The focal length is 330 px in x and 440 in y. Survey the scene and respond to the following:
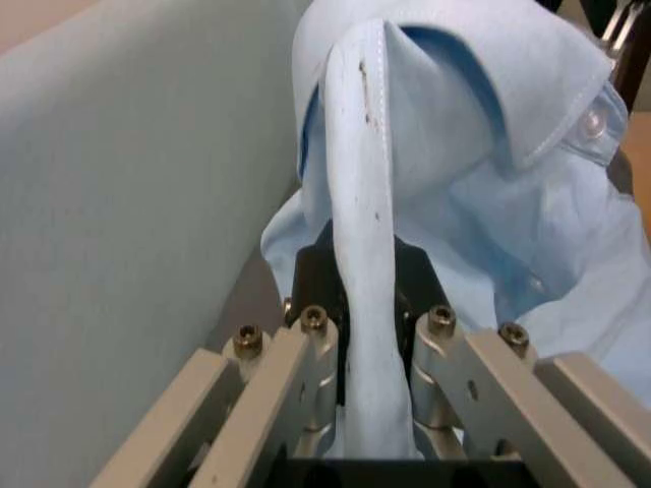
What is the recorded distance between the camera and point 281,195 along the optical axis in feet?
2.435

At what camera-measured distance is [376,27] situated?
0.378 ft

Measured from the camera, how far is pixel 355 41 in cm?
11.6

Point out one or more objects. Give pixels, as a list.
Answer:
- shirt (478, 112)
